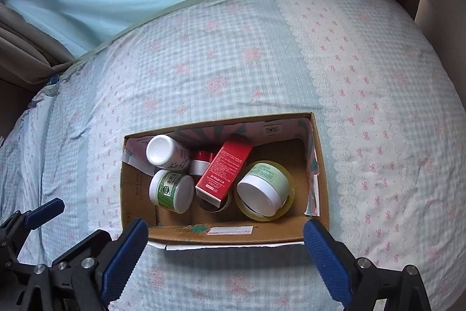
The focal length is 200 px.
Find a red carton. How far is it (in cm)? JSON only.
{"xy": [215, 182], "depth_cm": 26.8}
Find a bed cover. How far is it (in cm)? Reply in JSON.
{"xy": [281, 46], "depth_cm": 36.1}
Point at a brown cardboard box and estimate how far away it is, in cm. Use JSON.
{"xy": [190, 227], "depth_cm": 31.7}
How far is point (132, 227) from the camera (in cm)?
9.9
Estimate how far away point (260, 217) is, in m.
0.286
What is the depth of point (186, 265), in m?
0.340
